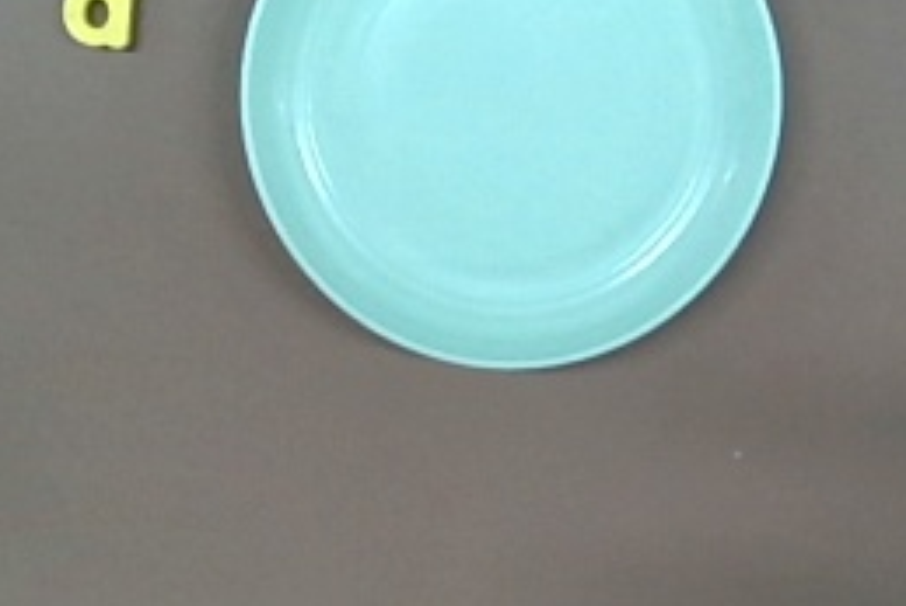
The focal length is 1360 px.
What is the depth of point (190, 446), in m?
0.555
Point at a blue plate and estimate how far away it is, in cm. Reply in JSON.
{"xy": [512, 54], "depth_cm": 50.9}
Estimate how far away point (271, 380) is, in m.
0.548
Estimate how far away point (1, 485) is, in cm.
55.9
